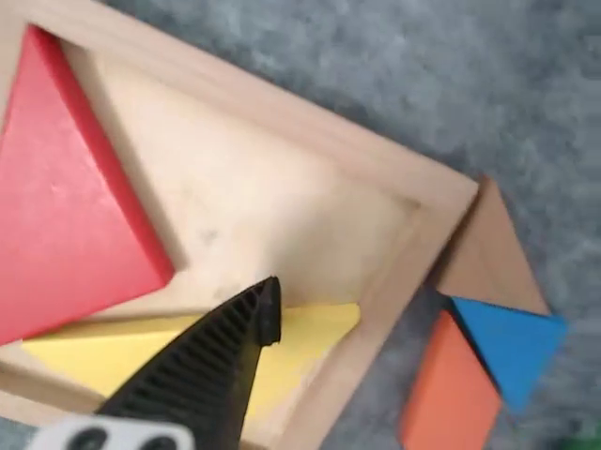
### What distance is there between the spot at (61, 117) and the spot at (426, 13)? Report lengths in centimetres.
Approx. 9.1 centimetres.

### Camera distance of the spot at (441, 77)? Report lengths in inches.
Approx. 4.3 inches.

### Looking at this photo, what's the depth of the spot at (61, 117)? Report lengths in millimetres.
Approx. 100 millimetres.

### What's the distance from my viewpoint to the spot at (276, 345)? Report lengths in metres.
Approx. 0.129 metres.

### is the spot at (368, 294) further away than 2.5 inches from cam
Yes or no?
Yes.

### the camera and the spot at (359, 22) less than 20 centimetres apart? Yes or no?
Yes.

